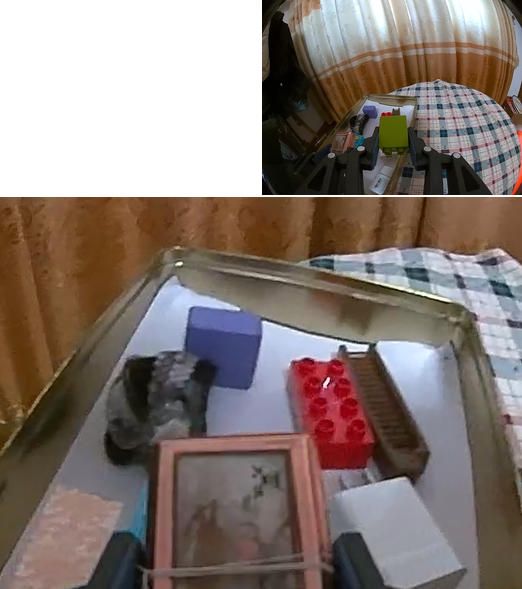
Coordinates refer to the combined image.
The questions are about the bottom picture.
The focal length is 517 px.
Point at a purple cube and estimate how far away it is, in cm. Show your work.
Pixel: (222, 345)
Edges: (216, 387), (227, 309)
Size in the image = sqrt((227 - 216)^2 + (387 - 309)^2) = 79 px
Actual size: about 4.3 cm
Depth = focal length * actual size / size in the image = 517 * 4.3 / 79 = 28.1 cm
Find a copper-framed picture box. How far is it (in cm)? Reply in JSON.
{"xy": [242, 582], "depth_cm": 10.5}
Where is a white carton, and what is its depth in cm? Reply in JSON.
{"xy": [396, 535], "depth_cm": 19.1}
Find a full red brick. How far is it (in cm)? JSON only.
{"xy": [333, 412], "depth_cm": 25.0}
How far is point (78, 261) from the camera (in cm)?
68.4
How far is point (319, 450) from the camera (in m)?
0.236
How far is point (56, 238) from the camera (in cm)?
63.6
